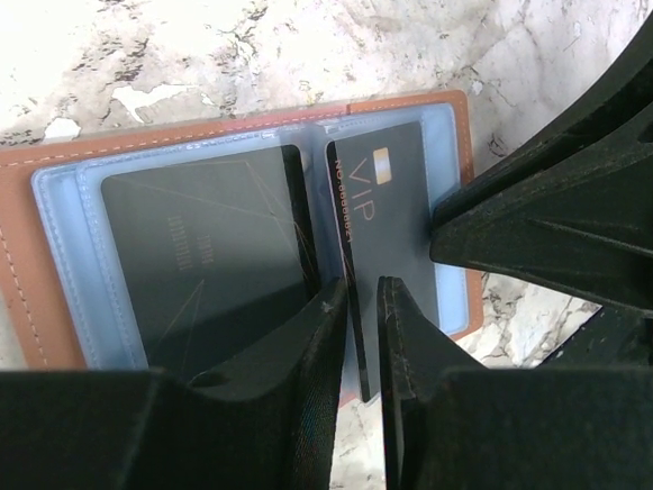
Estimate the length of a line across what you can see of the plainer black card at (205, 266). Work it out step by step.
Real size ~ 5.3 cm
Opposite edges: (125, 281), (312, 247)
Apparent size = sqrt((312 - 125)**2 + (281 - 247)**2) = 190 px
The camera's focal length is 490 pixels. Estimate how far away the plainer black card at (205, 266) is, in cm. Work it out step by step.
Depth = focal length * real size / apparent size = 490 * 5.3 / 190 = 13.7 cm
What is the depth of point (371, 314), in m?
0.17
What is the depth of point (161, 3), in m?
0.13
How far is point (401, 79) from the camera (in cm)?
17.9
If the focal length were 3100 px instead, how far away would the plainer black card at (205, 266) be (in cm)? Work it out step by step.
Depth = focal length * real size / apparent size = 3100 * 5.3 / 190 = 86.5 cm
